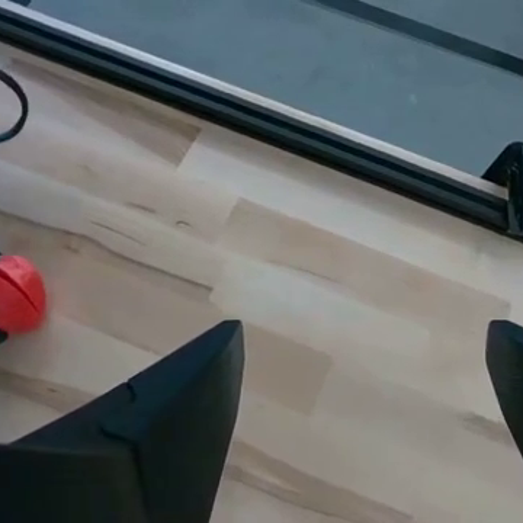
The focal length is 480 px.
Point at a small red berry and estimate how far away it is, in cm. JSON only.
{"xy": [5, 297], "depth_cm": 29.4}
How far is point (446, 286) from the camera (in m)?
0.358
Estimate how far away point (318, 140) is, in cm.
37.5
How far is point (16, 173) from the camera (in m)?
0.356
